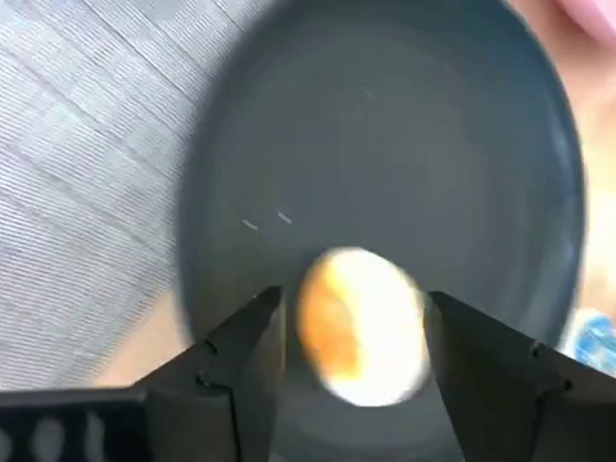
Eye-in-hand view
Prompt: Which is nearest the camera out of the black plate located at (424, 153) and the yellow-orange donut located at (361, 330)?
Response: The yellow-orange donut is closest.

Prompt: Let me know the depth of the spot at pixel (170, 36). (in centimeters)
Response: Somewhere near 14 cm.

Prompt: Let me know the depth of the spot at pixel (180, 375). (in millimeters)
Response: The depth is 62 mm.

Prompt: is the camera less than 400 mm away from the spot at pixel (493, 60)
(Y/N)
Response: Y.

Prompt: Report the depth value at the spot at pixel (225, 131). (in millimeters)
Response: 145 mm from the camera.

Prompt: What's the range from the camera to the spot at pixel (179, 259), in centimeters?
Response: 14 cm.

